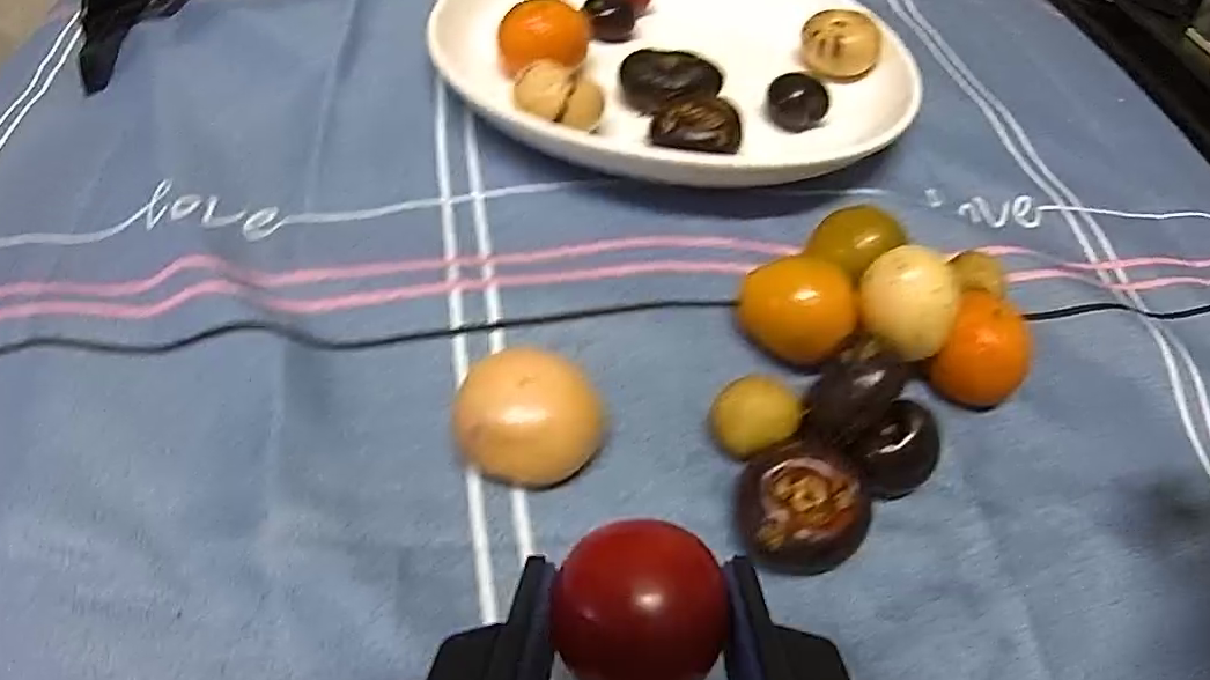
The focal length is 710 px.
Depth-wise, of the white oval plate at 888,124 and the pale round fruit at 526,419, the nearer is the pale round fruit.
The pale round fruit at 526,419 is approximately 5 cm in width.
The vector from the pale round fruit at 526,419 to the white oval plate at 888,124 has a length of 23 cm.
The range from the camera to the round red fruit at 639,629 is 10 cm.
